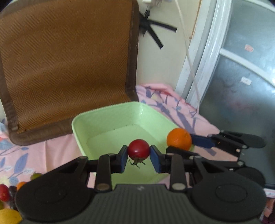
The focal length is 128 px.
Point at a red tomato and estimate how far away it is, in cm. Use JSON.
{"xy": [138, 149], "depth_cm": 13.6}
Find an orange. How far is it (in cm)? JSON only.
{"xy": [179, 138], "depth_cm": 18.3}
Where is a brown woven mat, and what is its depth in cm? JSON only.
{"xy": [65, 60], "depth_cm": 22.6}
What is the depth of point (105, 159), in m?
0.092
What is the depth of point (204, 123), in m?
0.370
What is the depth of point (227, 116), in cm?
41.6
